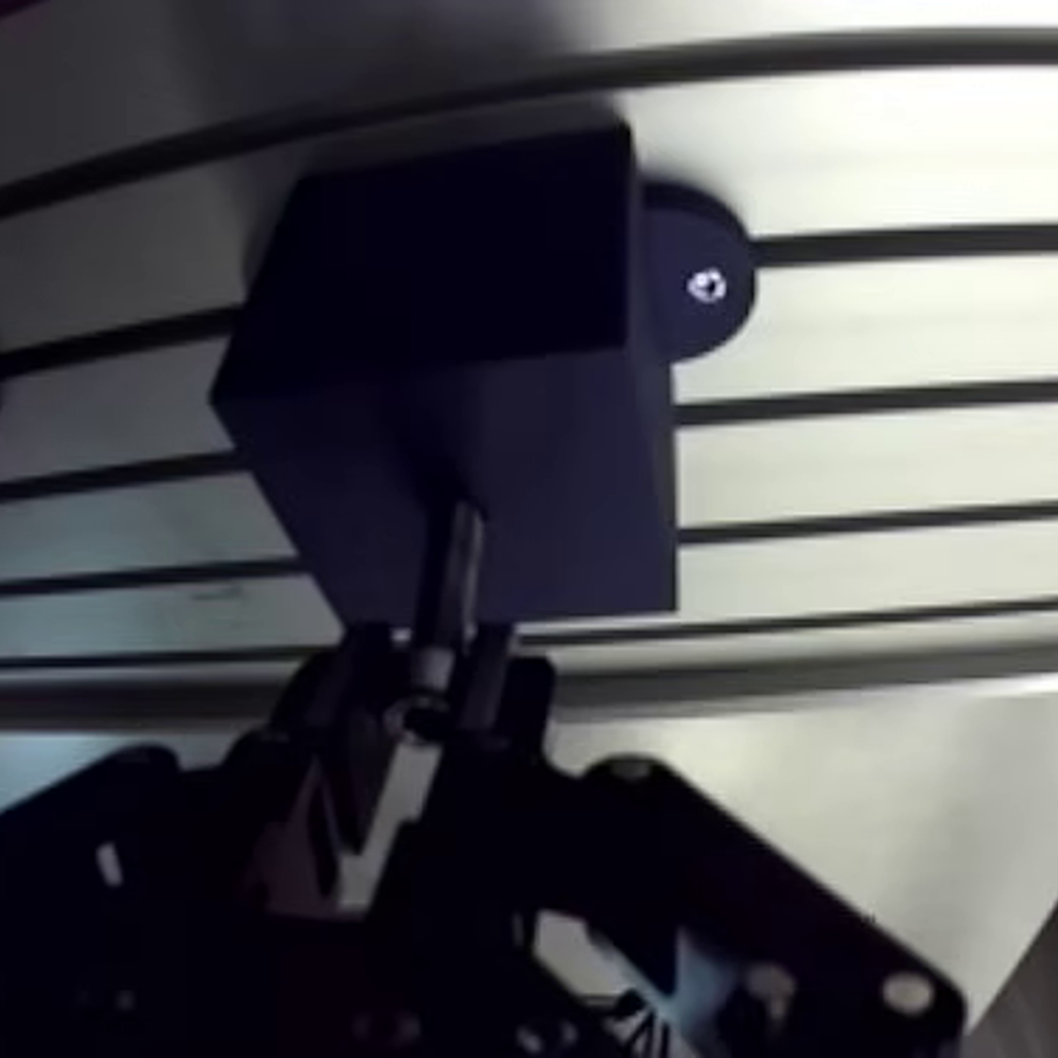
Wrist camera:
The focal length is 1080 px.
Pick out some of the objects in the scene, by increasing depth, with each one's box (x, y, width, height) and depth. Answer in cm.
1. dark blue box: [211, 127, 464, 498], 17.8 cm
2. black plastic part: [642, 183, 115, 180], 22.4 cm

